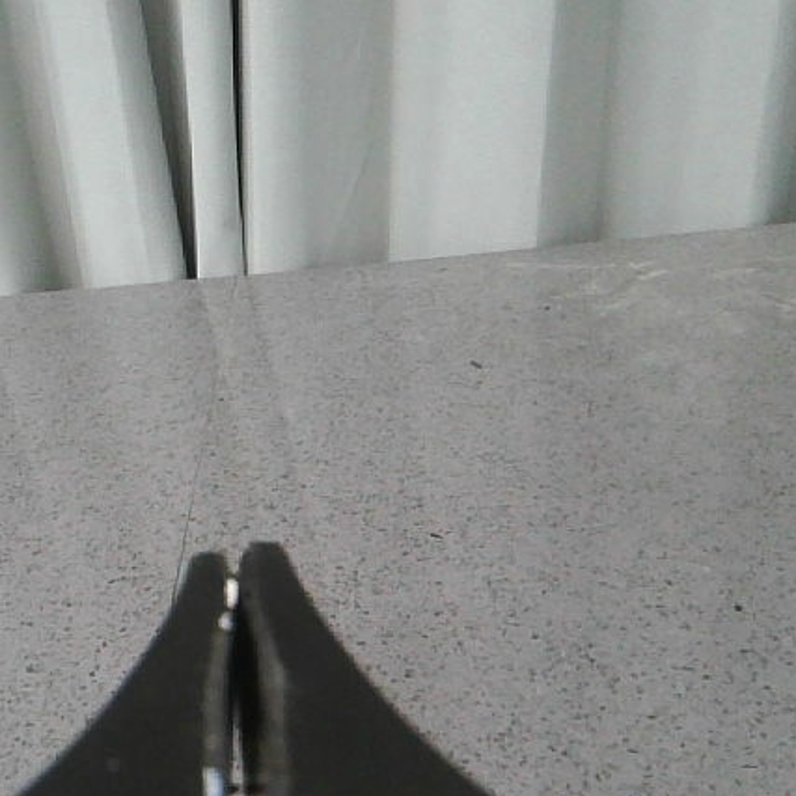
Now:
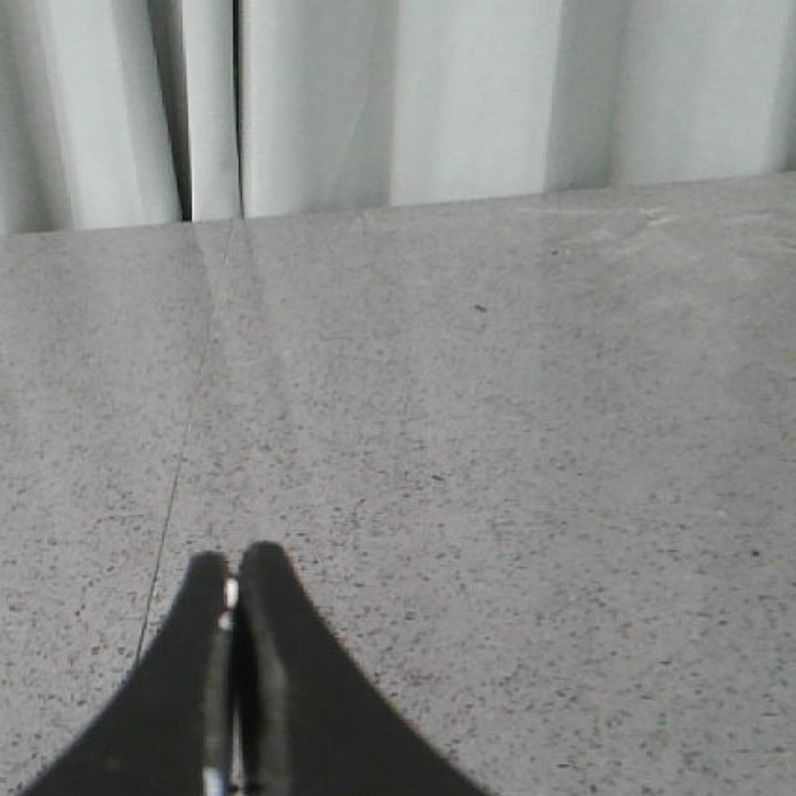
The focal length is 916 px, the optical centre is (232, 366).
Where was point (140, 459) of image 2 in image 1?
[150, 519]
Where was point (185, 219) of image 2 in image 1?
[190, 276]
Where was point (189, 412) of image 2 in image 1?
[196, 472]
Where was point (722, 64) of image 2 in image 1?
[704, 123]
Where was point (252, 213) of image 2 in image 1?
[255, 270]
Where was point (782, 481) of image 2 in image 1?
[764, 536]
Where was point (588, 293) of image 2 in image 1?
[579, 348]
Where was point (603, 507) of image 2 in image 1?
[593, 564]
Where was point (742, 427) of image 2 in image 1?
[727, 482]
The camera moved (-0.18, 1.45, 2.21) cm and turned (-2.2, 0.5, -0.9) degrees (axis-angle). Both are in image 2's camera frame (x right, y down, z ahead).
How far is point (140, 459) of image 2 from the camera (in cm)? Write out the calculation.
Same point in image 1: (150, 519)
Lens distortion: small
Without the rotation = (150, 519) rotated by (2.2, -0.5, 0.9) degrees = (140, 482)
Shift in y = 482 - 459 = 23 px
Pixels from centre = 482 - 366 = 116 px
Depth = (focal length * move down - pixels from centre * move ahead) / shift = (916 * 1.45 - 116 * 2.21) / 23 = (1328.2 - 256.36) / 23 = 1071.84 / 23 = 46.6 cm
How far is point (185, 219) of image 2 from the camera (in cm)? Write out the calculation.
Same point in image 1: (190, 276)
Lens distortion: small
Without the rotation = (190, 276) rotated by (2.2, -0.5, 0.9) degrees = (183, 240)
Shift in y = 240 - 219 = 21 px
Pixels from centre = 240 - 366 = -126 px
Depth = (focal length * move down - pixels from centre * move ahead) / shift = (916 * 1.45 - (-126) * 2.21) / 21 = (1328.2 - (-278.46)) / 21 = 1606.66 / 21 = 76.5 cm
